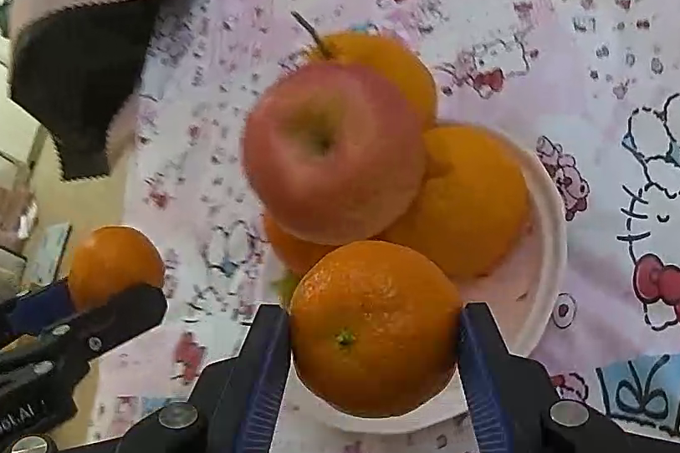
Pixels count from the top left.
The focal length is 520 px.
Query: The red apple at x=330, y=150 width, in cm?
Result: 7.7 centimetres
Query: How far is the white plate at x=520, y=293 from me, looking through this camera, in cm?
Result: 26.5 centimetres
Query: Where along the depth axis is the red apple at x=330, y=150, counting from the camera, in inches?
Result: 8.4 inches
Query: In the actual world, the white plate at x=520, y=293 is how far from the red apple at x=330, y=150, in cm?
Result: 13.2 centimetres
